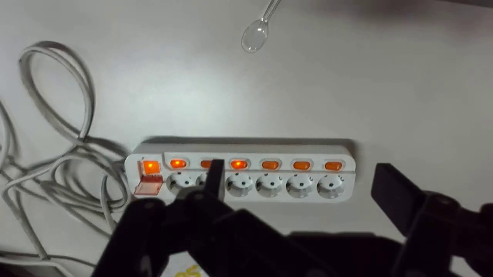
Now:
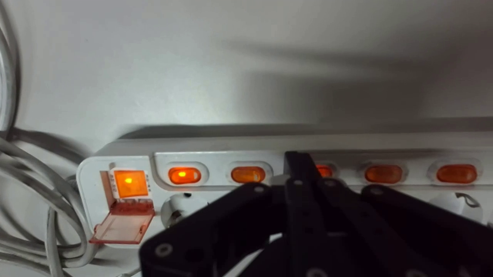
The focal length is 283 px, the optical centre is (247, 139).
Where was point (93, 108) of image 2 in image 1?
[130, 127]
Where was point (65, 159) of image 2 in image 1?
[114, 152]
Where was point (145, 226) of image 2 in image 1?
[159, 187]
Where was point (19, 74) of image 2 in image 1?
[92, 109]
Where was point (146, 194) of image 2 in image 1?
[159, 172]
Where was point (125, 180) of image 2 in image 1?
[148, 165]
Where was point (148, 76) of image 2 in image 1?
[160, 113]
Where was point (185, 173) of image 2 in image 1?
[178, 162]
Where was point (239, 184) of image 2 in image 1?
[204, 168]
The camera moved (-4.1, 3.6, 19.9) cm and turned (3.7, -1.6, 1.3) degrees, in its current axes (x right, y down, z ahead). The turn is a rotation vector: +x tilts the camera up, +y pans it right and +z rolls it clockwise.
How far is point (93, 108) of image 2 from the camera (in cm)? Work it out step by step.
In image 1: (130, 127)
Lens distortion: small
Without the rotation = (130, 127) rotated by (-3.7, 1.6, -1.3) degrees = (139, 148)
Disparity in x = 139 - 93 = 46 px
Pixels from centre = 139 - 247 = -108 px
Depth = (focal length × move right - pixels from centre × move ahead) / disparity = (283 × (-4.1) - (-108) × 19.9) / 46 = (-1160.3 - (-2149.2)) / 46 = 988.9 / 46 = 21.5 cm
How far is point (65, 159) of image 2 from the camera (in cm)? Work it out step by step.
In image 1: (114, 152)
Lens distortion: small
Without the rotation = (114, 152) rotated by (-3.7, 1.6, -1.3) degrees = (123, 173)
Disparity in x = 123 - 65 = 58 px
Pixels from centre = 123 - 247 = -124 px
Depth = (focal length × move right - pixels from centre × move ahead) / disparity = (283 × (-4.1) - (-124) × 19.9) / 58 = (-1160.3 - (-2467.6)) / 58 = 1307.3 / 58 = 22.5 cm
